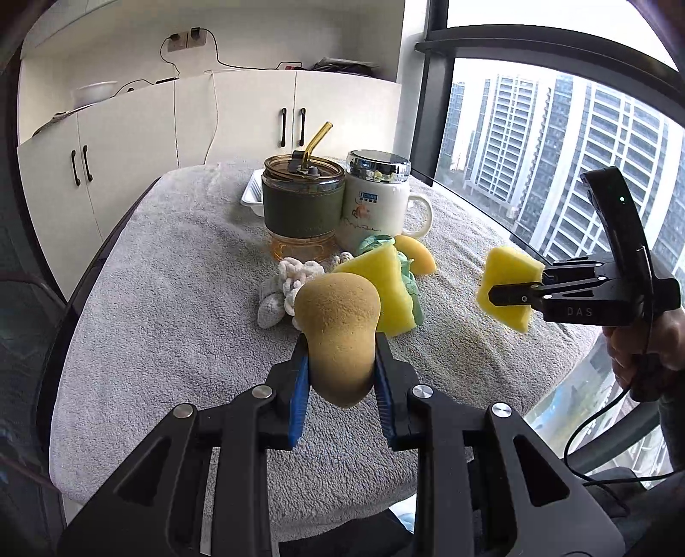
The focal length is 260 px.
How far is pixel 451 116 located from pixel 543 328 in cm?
94.9

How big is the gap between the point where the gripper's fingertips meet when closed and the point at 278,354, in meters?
0.097

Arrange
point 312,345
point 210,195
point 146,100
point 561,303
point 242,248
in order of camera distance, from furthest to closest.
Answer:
point 146,100 → point 210,195 → point 242,248 → point 561,303 → point 312,345

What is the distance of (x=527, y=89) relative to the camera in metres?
0.613

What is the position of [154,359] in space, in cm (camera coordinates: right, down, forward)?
(-16.1, 7.4, 17.9)

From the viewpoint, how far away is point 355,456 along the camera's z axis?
0.144 meters

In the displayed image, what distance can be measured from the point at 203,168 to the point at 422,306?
0.678 meters

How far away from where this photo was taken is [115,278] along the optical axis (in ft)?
0.812

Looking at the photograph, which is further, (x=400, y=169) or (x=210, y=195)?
(x=210, y=195)

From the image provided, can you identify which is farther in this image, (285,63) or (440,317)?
(285,63)

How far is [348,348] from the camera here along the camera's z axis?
99mm

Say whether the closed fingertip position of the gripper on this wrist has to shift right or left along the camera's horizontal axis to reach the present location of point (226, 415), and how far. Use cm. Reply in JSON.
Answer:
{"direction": "left", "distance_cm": 3.3}

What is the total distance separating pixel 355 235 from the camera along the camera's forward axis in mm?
312

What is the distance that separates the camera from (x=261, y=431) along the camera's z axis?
6.4cm

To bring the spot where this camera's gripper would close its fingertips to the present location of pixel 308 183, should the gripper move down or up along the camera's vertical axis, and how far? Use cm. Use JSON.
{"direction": "up", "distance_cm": 12.0}

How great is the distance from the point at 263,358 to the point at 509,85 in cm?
117.8

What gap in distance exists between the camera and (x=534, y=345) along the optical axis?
0.228 m

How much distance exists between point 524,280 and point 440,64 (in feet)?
3.040

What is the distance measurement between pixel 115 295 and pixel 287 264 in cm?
22.2

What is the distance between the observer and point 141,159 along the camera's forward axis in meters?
0.612

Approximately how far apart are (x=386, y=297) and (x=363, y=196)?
5.40 inches

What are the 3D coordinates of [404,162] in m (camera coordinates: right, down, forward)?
(0.075, -0.130, 0.283)

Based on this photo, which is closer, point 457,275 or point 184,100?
point 457,275

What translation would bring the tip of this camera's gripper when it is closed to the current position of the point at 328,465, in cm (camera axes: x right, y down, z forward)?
(-0.7, 8.9, 0.7)

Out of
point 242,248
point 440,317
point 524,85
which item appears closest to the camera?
point 440,317

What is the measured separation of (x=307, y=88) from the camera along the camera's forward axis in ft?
2.251

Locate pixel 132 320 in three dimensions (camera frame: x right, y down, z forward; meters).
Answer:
(-0.213, 0.047, 0.206)
